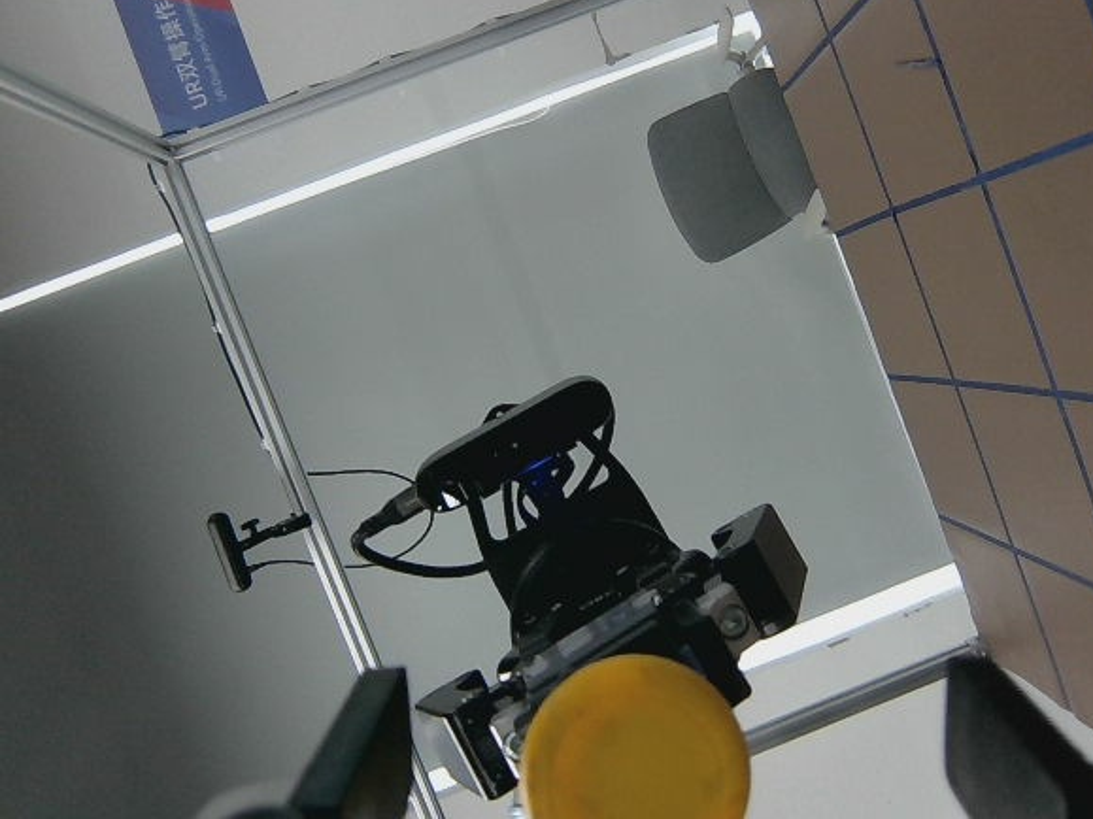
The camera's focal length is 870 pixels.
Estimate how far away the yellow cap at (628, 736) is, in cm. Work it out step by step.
True size ≈ 4.8 cm
Opposite edges: (527, 736), (742, 736)
Size in the image = 742 - 527 = 215 px
Distance from the camera = focal length · true size / size in the image = 870 · 4.8 / 215 = 19.4 cm
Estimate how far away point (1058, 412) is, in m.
0.94
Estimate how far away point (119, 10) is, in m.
2.33
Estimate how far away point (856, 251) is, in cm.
133.8
